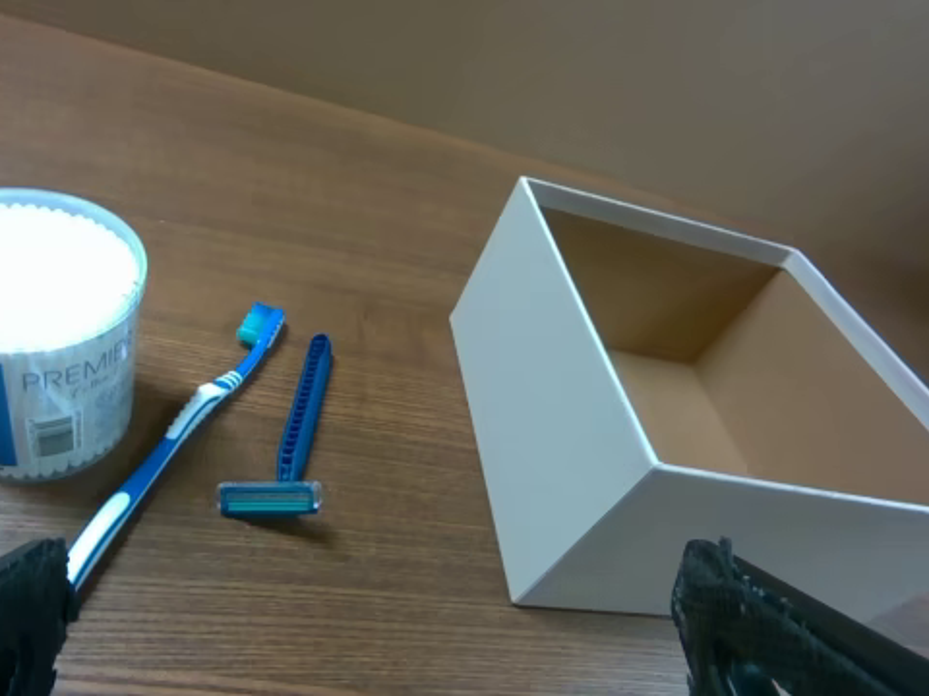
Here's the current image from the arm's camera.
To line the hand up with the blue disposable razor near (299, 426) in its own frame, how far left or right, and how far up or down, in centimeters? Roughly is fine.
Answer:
4 left, 9 down
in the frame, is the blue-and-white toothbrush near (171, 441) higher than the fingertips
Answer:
yes
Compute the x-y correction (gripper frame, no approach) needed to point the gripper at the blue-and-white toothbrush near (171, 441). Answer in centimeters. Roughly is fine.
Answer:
9 left, 8 down
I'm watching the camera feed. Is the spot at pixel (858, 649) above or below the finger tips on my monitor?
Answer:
below
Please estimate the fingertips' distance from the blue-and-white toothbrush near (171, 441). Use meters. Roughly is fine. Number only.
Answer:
0.19
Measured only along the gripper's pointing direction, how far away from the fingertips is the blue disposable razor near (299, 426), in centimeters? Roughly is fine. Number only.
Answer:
18
